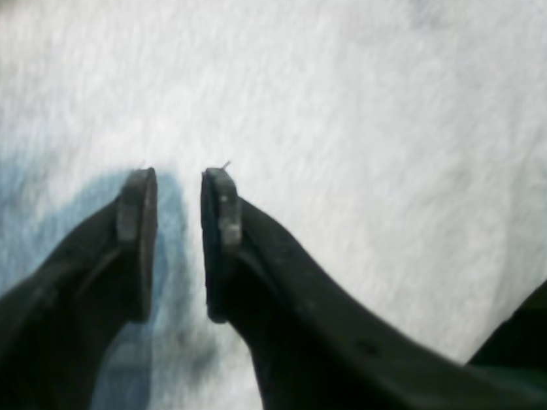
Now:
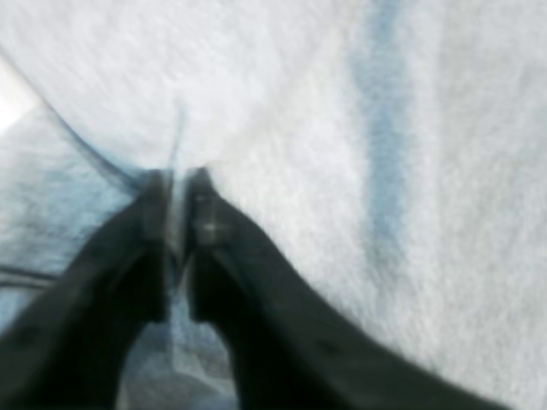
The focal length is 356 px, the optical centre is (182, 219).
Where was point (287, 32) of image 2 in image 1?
out of view
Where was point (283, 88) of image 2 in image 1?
out of view
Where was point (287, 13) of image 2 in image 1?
out of view
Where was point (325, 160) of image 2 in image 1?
out of view
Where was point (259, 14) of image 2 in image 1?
out of view
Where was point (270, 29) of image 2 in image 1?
out of view
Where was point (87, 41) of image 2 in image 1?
out of view
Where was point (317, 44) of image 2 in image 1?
out of view
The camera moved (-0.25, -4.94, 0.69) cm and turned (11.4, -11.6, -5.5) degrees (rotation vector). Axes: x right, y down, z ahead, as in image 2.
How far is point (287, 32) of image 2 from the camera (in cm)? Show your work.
Match in image 1: out of view, so can't triangulate
Depth ~ 13.3 cm
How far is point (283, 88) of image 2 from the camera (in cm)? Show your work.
Match in image 1: out of view, so can't triangulate
Depth ~ 13.1 cm
